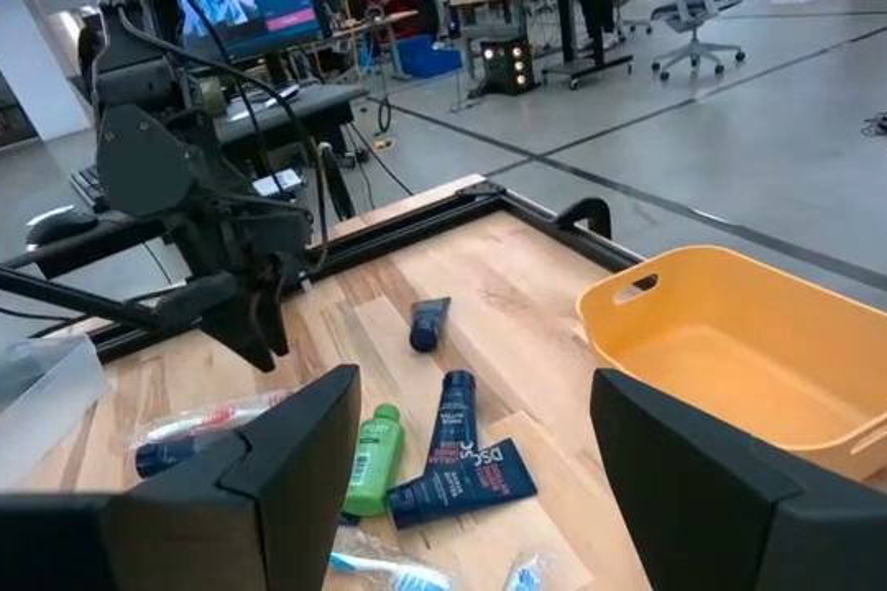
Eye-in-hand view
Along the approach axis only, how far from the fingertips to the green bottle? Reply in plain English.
10.1 inches along the approach axis.
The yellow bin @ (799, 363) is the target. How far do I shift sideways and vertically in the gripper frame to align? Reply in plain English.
Move 10.6 inches right and 5.2 inches down.
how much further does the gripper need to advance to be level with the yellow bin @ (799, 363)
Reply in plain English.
10.3 inches or so.
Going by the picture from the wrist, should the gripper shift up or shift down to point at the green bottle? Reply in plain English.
Down, as the camera sees it.
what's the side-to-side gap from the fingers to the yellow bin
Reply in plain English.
Around 10.6 inches right.
